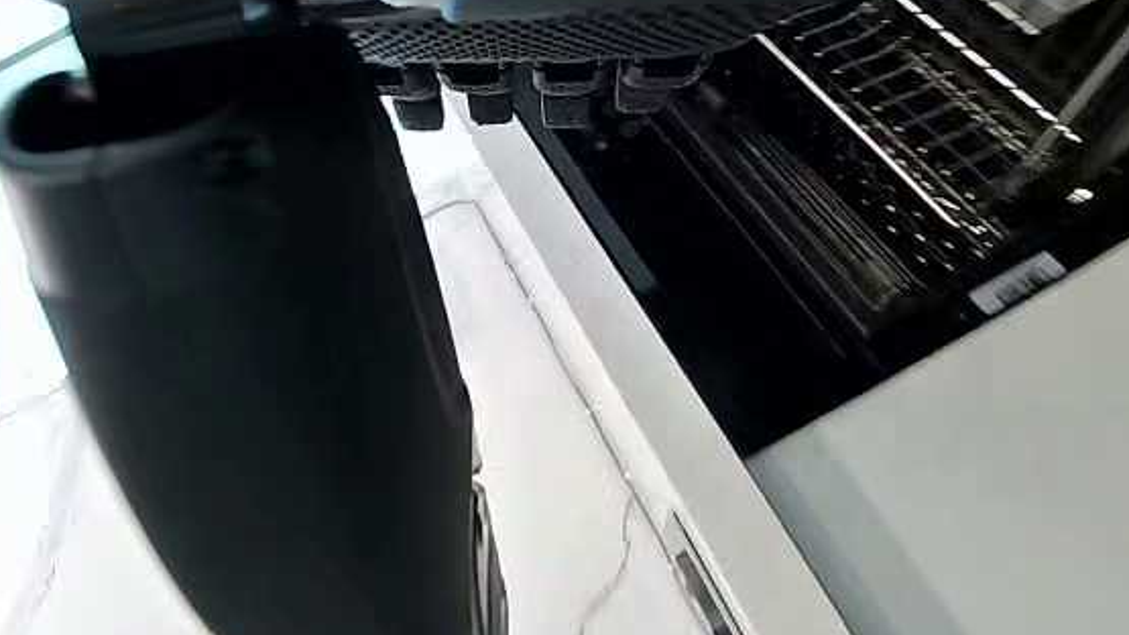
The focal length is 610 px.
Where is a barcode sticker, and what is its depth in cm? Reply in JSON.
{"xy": [1036, 273], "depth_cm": 34.4}
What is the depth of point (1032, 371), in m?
0.31
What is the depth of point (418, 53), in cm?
8.8
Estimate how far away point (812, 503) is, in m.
0.30
